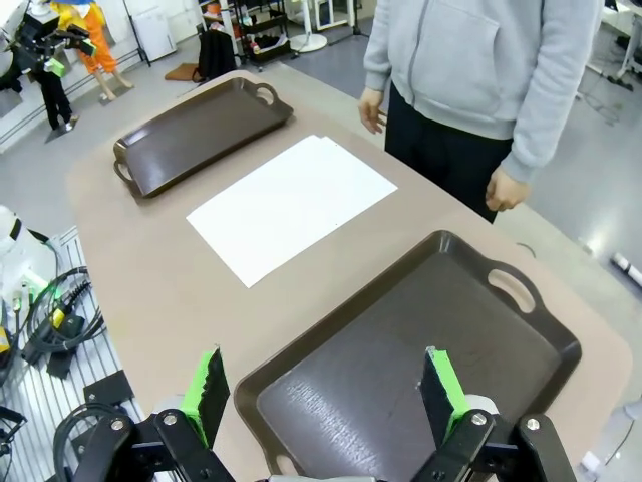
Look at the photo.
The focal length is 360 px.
Q1. distance camera point <257, 67>
I need it in inches.
A1. 112.3 inches

Q2. Report the point-to-point distance between point <319, 283> and point <323, 410>. I need it in inches.
A2. 7.3 inches

Q3. Which object, point <147, 109> or point <251, 428>, has more distance to the camera?
A3. Point <147, 109>

Q4. Find which of point <246, 41> and point <319, 283> lies farther from the camera.
A4. Point <246, 41>

Q5. More than 30 inches between the camera and point <323, 410>? Answer yes or no.
A5. No

Q6. If I'm looking through this camera, how far away is point <31, 255>? I need it in inches.
A6. 26.5 inches

Q7. Between point <31, 255> and point <251, 428>, how far is it? I need it in inches.
A7. 28.1 inches

